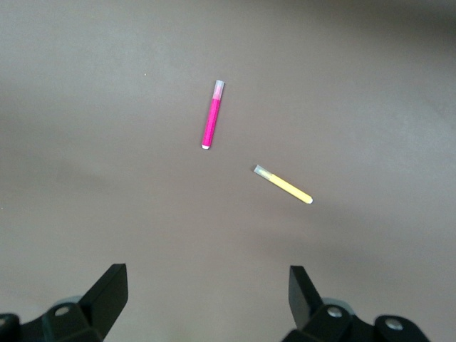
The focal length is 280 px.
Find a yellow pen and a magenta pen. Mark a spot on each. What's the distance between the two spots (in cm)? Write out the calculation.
Yellow pen: pixel (263, 172), depth ≈ 55.2 cm
Magenta pen: pixel (212, 114), depth ≈ 53.5 cm
Offset in the image plane ≈ 15.2 cm
Depth offset = 55.2 - 53.5 = 1.7 cm
Straight-line distance = √(offset in the image plane² + depth offset²) = √(15.2² + 1.7²) = 15.3 cm
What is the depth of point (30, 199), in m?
0.59
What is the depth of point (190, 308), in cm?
61.3
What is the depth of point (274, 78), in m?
0.53
